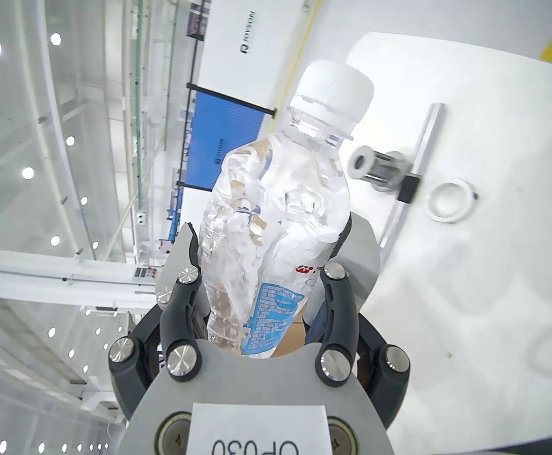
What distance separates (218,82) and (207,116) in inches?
18.00

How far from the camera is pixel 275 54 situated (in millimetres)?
2408

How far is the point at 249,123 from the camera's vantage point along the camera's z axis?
9.598 ft

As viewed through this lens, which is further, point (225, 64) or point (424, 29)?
point (225, 64)

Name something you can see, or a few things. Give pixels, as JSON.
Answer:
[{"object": "small metal roller", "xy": [378, 165]}, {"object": "white ring", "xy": [452, 199]}, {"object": "crumpled clear water bottle", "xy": [277, 203]}, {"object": "thin silver rod", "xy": [416, 163]}]

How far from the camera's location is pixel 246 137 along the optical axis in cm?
305.3

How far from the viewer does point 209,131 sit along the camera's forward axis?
2926 mm

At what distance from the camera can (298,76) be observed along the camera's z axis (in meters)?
2.301

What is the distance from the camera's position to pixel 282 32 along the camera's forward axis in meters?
2.266

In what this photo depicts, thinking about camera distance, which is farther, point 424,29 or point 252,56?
point 252,56

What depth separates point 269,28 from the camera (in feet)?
7.302

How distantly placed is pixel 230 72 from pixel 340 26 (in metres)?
1.409

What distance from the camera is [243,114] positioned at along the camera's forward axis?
2.830 m

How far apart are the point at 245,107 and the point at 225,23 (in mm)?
915

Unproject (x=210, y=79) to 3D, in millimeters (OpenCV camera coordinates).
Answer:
(-625, -1800, 2507)

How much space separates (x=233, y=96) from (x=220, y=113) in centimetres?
28.1

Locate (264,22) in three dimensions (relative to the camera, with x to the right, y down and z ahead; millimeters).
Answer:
(45, -2283, 2178)
